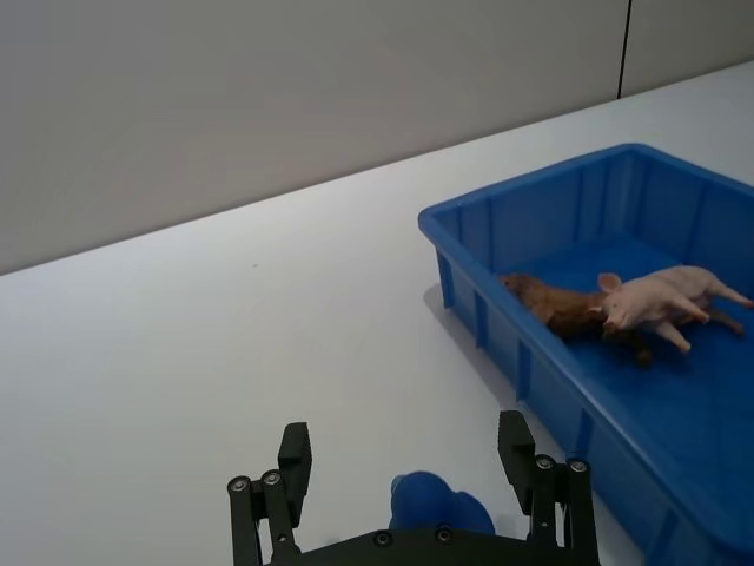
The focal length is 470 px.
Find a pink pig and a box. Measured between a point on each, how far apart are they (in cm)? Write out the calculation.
Pink pig: pixel (657, 300), depth: about 23.9 cm
Box: pixel (663, 430), depth: about 22.7 cm
Difference across the image: about 6.4 cm
Depth difference = 23.9 - 22.7 = 1.2 cm
Straight-line distance = sqrt(difference across the image^2 + depth difference^2) = sqrt(6.4^2 + 1.2^2) = 6.5 cm
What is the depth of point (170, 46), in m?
0.412
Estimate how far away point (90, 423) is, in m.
0.278
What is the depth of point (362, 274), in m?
0.374
